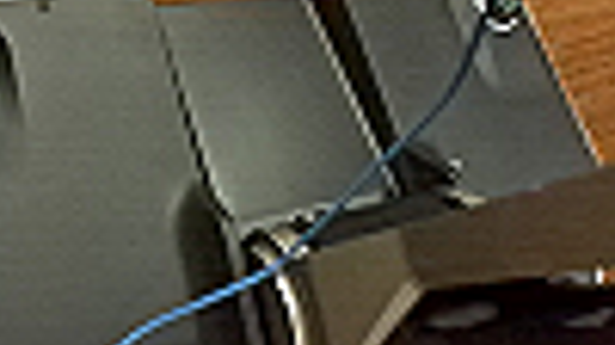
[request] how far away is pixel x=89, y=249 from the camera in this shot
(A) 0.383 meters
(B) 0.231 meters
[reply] A
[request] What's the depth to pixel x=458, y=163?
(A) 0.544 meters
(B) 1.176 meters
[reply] A
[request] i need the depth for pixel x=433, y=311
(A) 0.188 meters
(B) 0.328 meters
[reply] B
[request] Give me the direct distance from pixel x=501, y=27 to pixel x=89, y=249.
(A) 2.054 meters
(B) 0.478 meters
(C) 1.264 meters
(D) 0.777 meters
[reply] B
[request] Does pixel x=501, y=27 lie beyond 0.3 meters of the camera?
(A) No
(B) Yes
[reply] B
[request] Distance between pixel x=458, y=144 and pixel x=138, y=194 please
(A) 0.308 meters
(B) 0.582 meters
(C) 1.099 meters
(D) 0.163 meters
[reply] A
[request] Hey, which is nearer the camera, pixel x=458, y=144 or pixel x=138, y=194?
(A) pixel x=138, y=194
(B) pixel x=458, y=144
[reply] A
